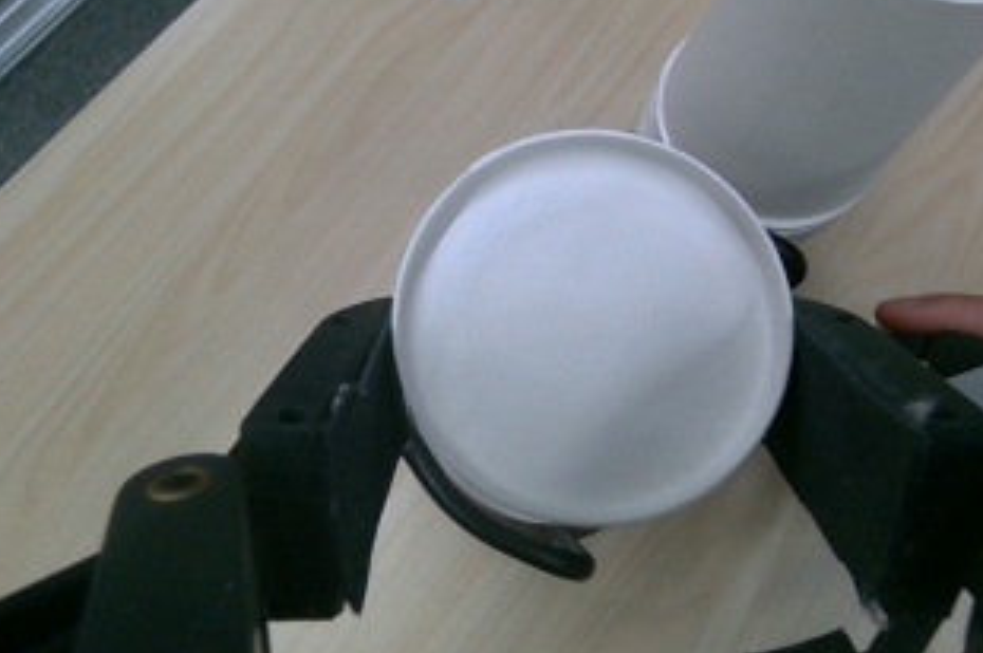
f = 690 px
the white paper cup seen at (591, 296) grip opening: 5.2 cm
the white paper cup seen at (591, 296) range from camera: 9.1 cm
